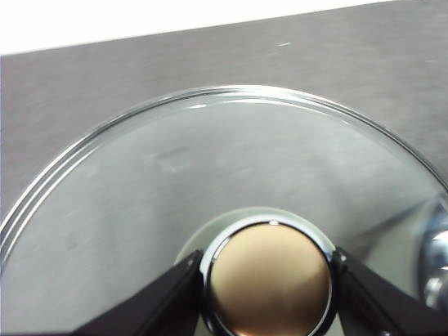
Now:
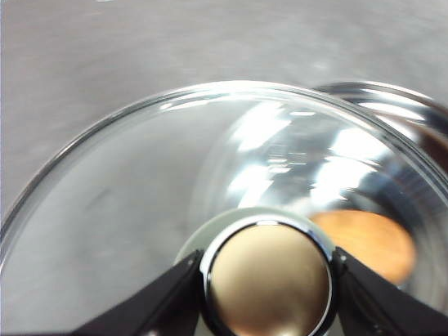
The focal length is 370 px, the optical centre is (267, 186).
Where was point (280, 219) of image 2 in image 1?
moved
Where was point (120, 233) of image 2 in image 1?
hidden
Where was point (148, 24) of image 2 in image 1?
[318, 72]
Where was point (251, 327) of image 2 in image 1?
moved
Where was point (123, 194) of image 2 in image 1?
hidden
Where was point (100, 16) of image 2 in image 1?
[278, 57]
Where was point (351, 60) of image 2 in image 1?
out of view
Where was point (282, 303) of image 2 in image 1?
moved
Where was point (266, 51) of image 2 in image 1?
[423, 115]
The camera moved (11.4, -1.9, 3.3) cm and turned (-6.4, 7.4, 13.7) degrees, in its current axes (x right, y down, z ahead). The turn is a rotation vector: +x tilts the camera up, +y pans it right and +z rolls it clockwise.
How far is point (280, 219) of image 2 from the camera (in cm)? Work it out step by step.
Same point in image 1: it moved, so can't triangulate
Depth ≈ 12.0 cm
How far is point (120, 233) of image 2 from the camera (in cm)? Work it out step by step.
Same point in image 1: hidden, so can't triangulate
Depth ≈ 37.7 cm
